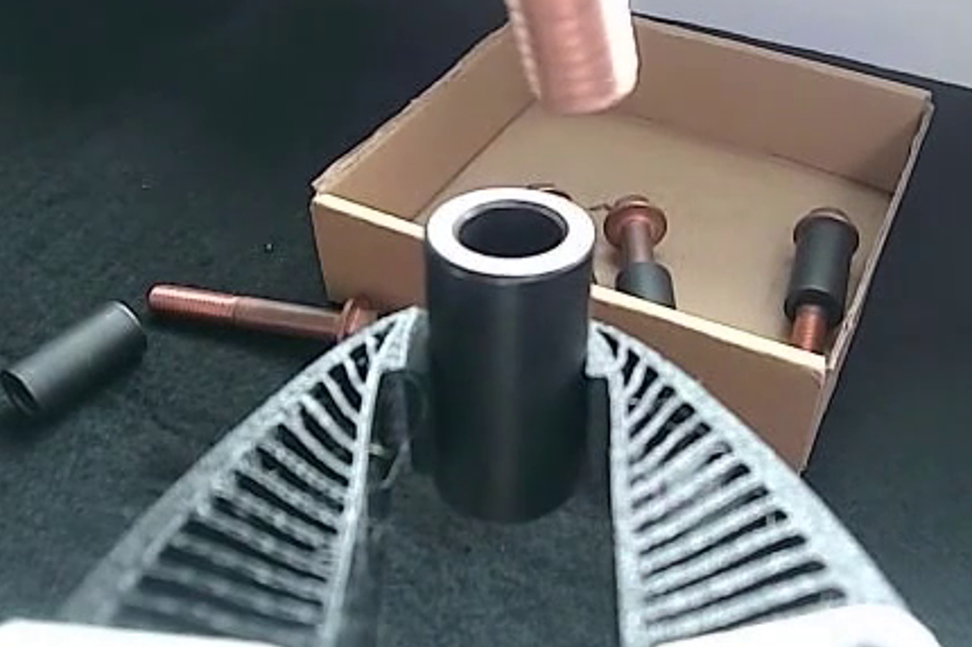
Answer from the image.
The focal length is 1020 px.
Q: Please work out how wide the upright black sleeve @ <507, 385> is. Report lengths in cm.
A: 1.7
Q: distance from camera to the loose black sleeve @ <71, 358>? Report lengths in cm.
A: 28.0
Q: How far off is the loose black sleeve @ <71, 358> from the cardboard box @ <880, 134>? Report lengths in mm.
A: 271
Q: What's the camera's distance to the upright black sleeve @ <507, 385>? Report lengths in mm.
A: 106
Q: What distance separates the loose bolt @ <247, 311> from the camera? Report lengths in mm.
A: 306
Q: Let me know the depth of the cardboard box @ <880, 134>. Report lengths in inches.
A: 14.5
